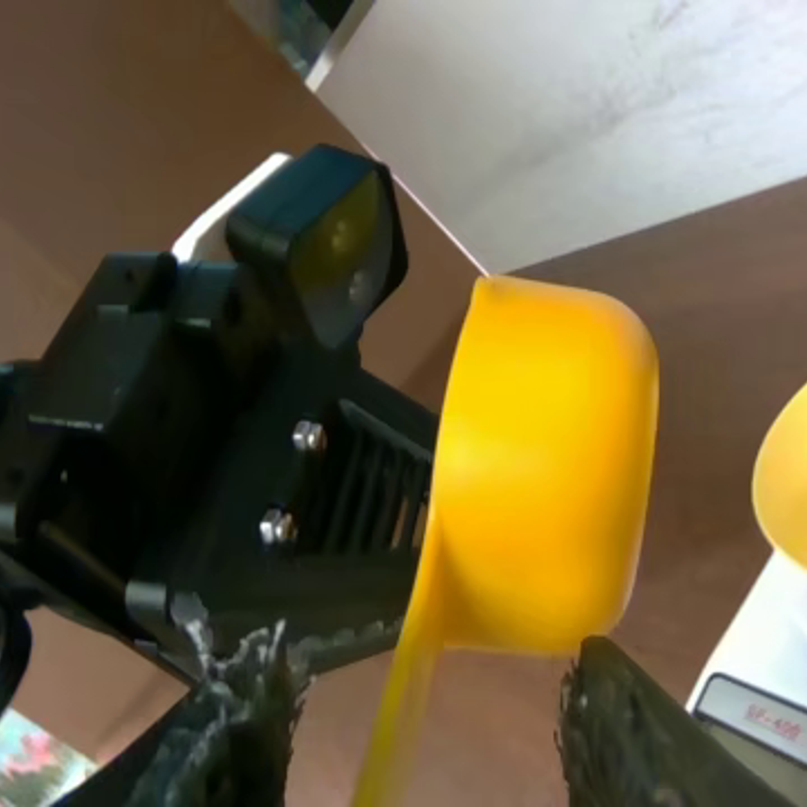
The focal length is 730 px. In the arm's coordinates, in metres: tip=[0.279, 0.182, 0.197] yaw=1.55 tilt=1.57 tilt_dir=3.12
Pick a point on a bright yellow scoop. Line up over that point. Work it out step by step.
Bright yellow scoop: at (550, 402)
Going straight down, the gripper lands: below the picture
Offset right in the picture ~ 0.031 m
Offset up in the picture ~ 0.022 m
Picture right, in the arm's axes = (cos(yaw), sin(yaw)) = (cos(1.55), sin(1.55)) = (0.021, 1.000)
Picture up, in the arm's axes = (-sin(yaw), cos(yaw)) = (-1.000, 0.021)
Move = offset right * picture right + offset up * picture up = 0.031 * (0.021, 1.000) + 0.022 * (-1.000, 0.021) = (-0.021, 0.031) m
Target = tip + move = (0.279, 0.182) + (-0.021, 0.031) = (0.258, 0.213) m
Distance to move = sqrt((-0.021)**2 + 0.031**2) = 0.037 m
Lined up before moving (within 0.02 m)? 0.037 >= 0.02, so no
